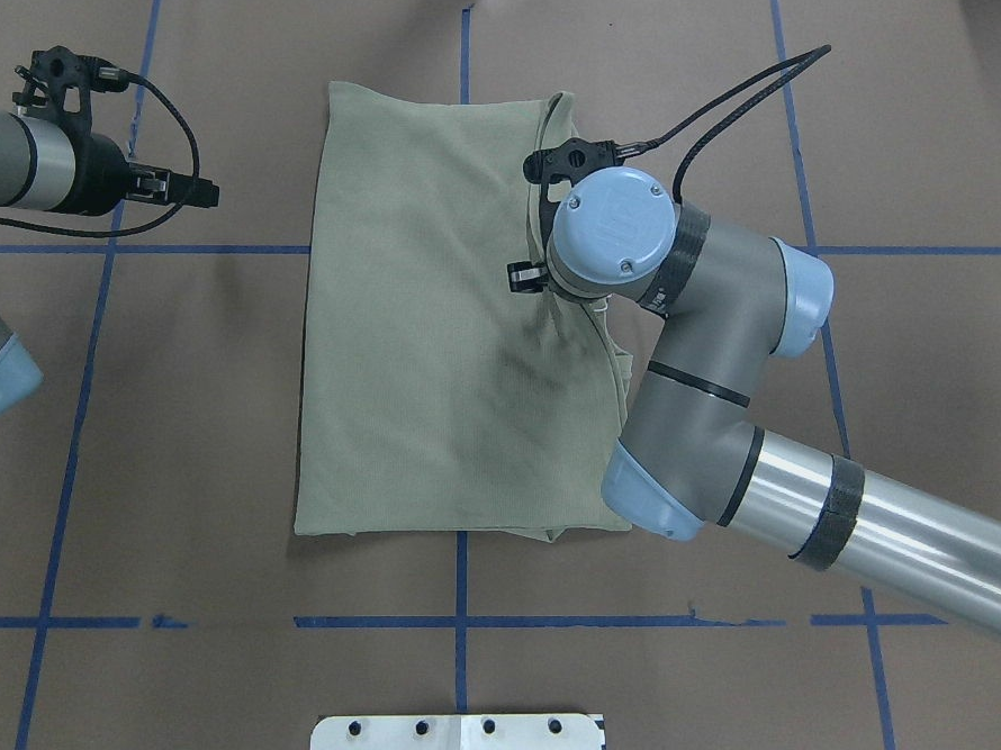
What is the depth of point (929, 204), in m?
0.929
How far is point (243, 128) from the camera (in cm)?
95.9
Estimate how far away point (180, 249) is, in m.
0.897
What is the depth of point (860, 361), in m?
0.857
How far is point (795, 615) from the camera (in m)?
0.764
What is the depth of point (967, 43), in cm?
101.9
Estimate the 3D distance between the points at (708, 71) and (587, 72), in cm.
15.2
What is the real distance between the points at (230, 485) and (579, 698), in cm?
40.1
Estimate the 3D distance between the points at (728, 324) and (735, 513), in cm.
12.8
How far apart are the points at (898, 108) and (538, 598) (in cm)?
74.1
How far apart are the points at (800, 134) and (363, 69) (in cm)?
54.7
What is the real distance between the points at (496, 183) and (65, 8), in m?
0.620
